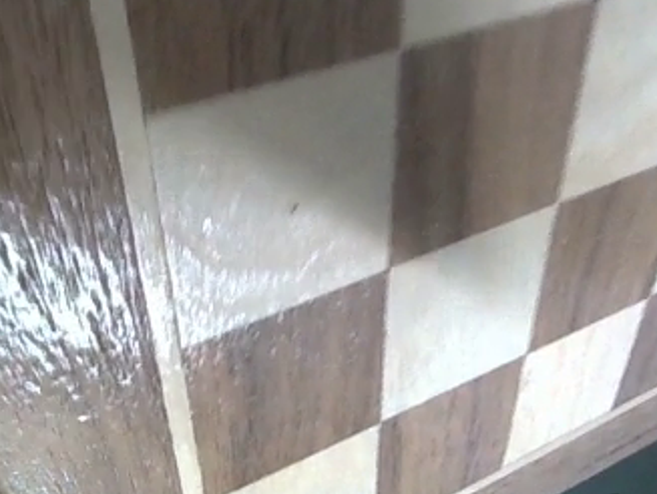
Q: What's the camera depth reading for the surface at 428,412 in cm?
A: 12.9 centimeters
Q: How far away from the viewer does the surface at 511,29 sit in cm?
A: 9.3 centimeters
Q: Estimate the true distance between the surface at 513,384 and the surface at 312,470. [cm]
A: 4.1 centimeters
Q: Given 6.9 centimeters, is the surface at 513,384 nearer the camera than that?
A: no
Q: Which of the surface at 378,121 and the surface at 312,470 is at the front, depth-wise?
A: the surface at 378,121
Q: depth from camera for the surface at 113,336
[cm]
A: 8.6 centimeters
